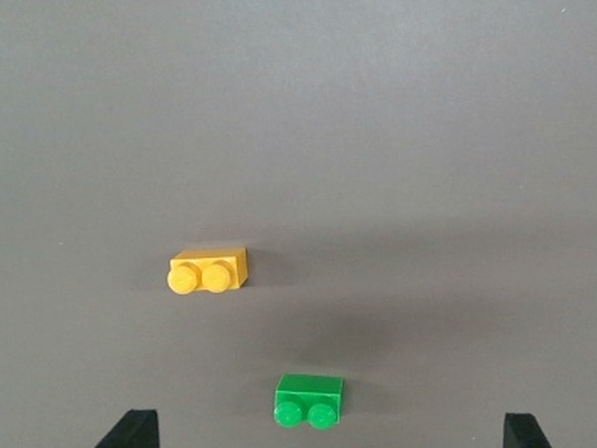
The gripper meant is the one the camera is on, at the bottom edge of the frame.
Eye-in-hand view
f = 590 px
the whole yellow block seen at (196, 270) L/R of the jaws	left
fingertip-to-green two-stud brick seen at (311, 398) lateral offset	left 0.048 m
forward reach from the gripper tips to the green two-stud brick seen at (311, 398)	0.386 m
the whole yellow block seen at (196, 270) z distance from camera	0.531 m
